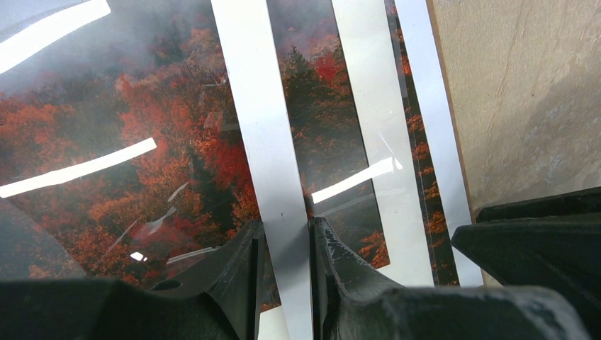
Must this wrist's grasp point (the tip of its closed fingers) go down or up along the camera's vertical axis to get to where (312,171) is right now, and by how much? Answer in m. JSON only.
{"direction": "up", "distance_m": 0.026}

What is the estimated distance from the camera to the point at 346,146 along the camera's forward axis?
15.7 centimetres

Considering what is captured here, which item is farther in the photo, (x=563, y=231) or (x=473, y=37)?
(x=473, y=37)

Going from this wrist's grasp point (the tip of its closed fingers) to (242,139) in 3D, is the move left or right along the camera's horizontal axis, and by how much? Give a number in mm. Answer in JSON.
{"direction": "left", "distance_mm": 22}

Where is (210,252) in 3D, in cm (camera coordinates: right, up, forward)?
(-4.9, -4.1, 15.6)

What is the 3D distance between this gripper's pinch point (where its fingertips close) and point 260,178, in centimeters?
2.6

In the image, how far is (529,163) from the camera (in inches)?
7.33

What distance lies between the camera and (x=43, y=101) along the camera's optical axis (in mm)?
126

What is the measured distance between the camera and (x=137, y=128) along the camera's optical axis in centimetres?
13.6

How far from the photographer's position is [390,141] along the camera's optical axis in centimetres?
16.2

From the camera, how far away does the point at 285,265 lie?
0.149 m

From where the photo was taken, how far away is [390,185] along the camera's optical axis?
168 mm

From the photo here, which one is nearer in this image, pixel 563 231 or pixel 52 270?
pixel 563 231

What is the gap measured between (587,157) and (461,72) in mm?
113

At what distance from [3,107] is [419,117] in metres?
0.189

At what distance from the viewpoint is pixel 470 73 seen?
164 mm

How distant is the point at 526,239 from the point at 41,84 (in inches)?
8.57

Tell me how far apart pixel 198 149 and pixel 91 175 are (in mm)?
49

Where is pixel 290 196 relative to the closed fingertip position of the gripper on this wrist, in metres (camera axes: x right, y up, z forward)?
(0.001, 0.013, 0.004)

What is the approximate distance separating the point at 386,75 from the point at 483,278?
14.8cm

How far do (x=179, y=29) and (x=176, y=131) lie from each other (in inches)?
1.73

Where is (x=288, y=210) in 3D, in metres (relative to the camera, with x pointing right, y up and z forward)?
(-0.008, -0.018, 0.150)

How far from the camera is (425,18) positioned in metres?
0.151

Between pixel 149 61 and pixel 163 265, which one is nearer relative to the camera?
pixel 149 61

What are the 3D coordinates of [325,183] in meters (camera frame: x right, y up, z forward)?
(0.011, -0.005, 0.159)
